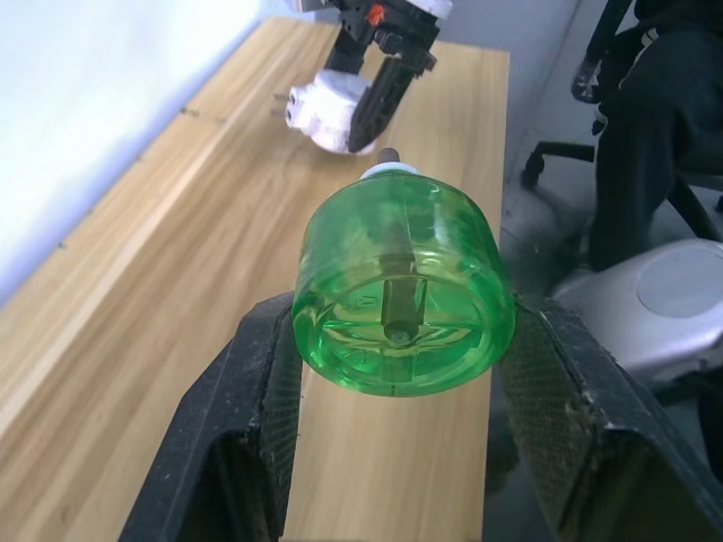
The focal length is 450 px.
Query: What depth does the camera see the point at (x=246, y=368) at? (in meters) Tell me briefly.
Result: The point at (x=246, y=368) lies at roughly 0.067 m from the camera.
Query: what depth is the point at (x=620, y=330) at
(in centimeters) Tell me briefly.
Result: The point at (x=620, y=330) sits 33.7 cm from the camera.
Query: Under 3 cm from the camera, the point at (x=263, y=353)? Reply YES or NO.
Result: NO
